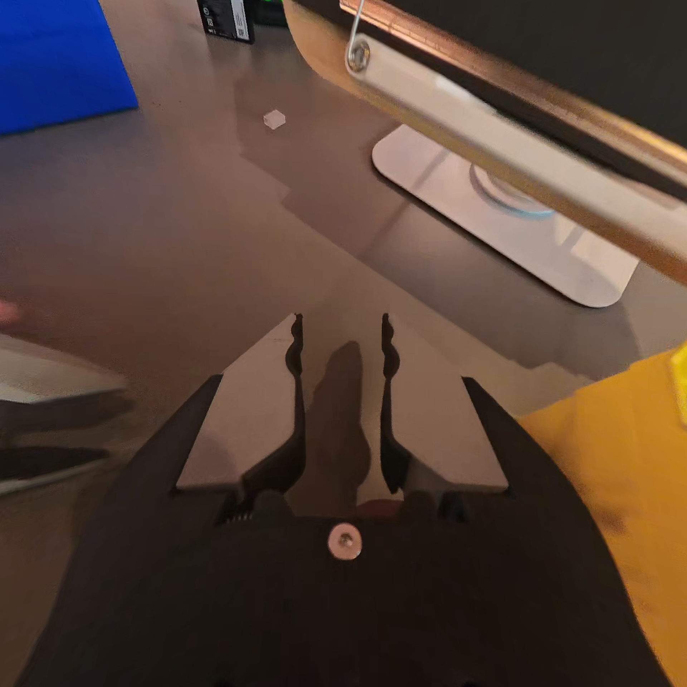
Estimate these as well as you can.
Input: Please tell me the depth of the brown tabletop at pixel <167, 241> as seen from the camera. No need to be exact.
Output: Roughly 20 cm.
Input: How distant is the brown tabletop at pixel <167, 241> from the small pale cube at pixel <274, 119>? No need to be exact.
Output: Best guess: 15 cm.
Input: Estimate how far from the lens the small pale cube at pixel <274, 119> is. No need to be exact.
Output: Depth: 25 cm.
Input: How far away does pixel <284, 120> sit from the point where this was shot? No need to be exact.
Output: Approximately 26 cm.
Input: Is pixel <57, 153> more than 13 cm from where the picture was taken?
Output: Yes
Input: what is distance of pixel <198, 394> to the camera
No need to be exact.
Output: Approximately 9 cm.
